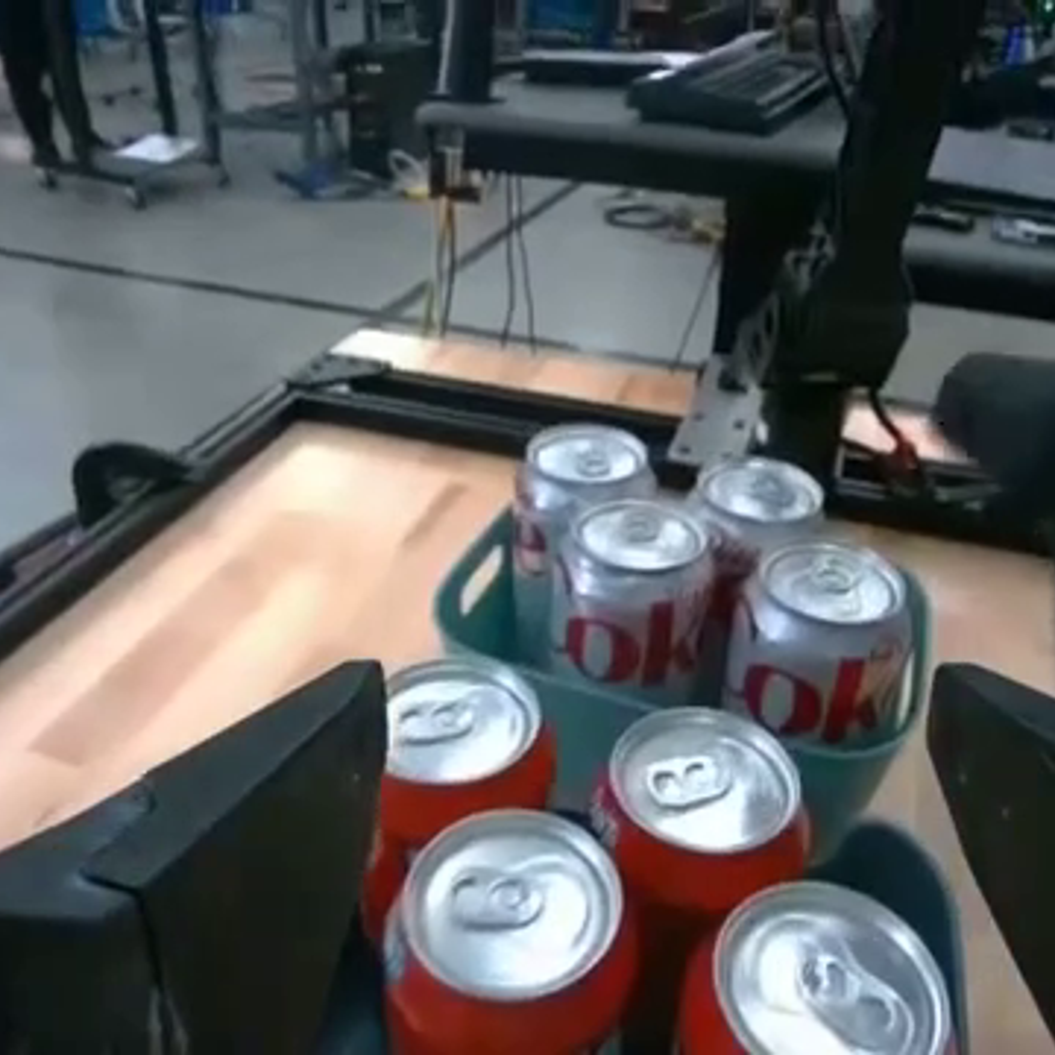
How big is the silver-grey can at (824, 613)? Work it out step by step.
Physical size ≈ 7.7 cm
Opposite edges: (804, 743), (836, 543)
Apparent size = √((836 - 804)² + (743 - 543)²) = 203 px
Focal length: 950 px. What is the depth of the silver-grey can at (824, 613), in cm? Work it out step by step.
Depth = focal length · physical size / apparent size = 950 · 7.7 / 203 = 36.0 cm
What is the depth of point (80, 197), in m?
4.232
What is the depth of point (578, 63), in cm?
117.1
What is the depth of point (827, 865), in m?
0.331
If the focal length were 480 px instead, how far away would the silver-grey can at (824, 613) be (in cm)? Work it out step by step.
Depth = focal length · physical size / apparent size = 480 · 7.7 / 203 = 18.2 cm
